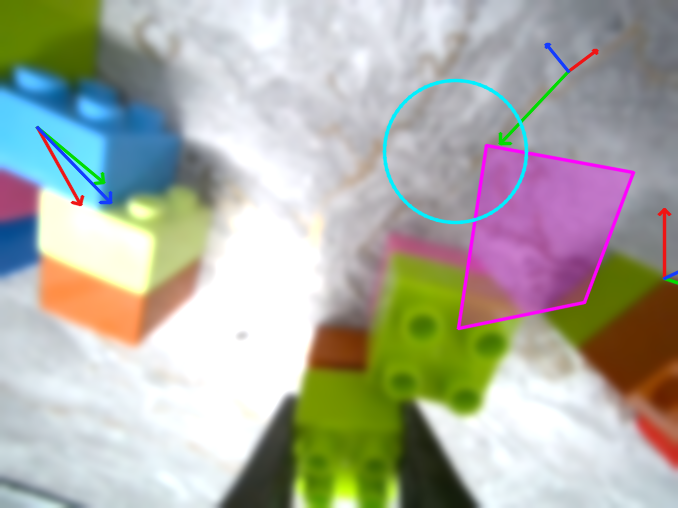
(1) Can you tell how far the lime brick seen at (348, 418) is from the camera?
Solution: I'd say 8.1 centimetres.
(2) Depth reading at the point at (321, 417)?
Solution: 8.1 centimetres or so.
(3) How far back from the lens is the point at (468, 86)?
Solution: Somewhere near 8.5 centimetres.
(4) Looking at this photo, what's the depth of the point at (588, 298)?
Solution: I'd estimate 9.5 centimetres.
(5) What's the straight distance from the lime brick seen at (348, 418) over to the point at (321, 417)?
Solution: roughly 0.8 centimetres
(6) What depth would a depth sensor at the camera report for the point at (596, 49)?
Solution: It's about 7.8 centimetres away.
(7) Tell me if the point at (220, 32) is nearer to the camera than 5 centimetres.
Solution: no
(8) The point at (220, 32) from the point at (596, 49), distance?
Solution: Roughly 11.1 centimetres.
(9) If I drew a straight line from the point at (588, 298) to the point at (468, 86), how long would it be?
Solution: They're about 7.8 centimetres apart.
